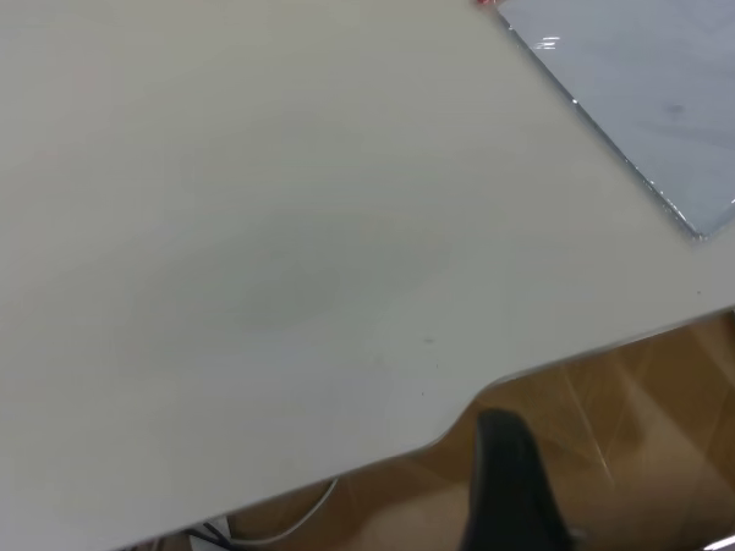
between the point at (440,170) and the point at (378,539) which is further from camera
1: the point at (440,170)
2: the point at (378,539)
2: the point at (378,539)
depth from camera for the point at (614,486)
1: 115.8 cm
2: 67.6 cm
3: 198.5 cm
1: 115.8 cm
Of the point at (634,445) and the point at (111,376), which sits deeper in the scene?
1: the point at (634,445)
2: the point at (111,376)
1: the point at (634,445)
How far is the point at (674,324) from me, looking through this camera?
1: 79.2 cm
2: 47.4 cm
2: 47.4 cm
